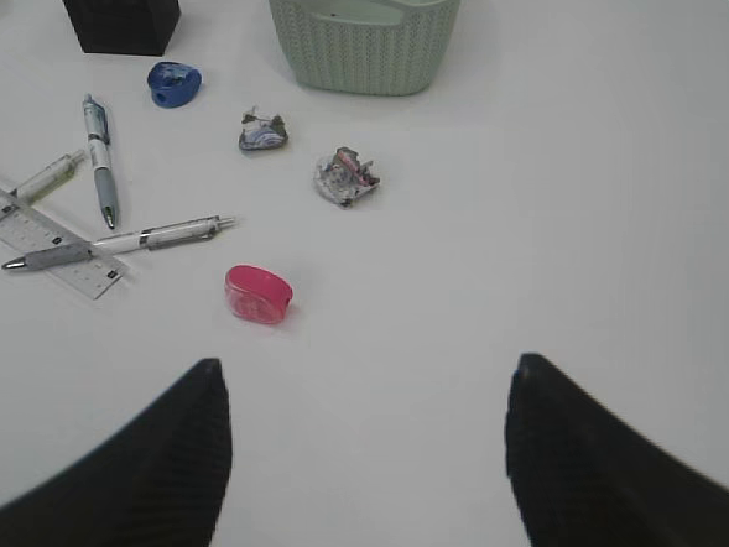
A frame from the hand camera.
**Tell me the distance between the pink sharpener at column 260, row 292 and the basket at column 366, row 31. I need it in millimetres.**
The distance is about 239 millimetres.

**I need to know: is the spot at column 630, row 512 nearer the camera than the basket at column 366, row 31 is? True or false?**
True

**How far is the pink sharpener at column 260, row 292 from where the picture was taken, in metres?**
The pink sharpener at column 260, row 292 sits about 0.357 metres away.

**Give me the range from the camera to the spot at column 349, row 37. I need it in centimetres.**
I'd estimate 47.8 centimetres.

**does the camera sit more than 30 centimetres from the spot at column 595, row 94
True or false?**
True

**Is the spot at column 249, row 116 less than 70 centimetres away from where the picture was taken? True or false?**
True

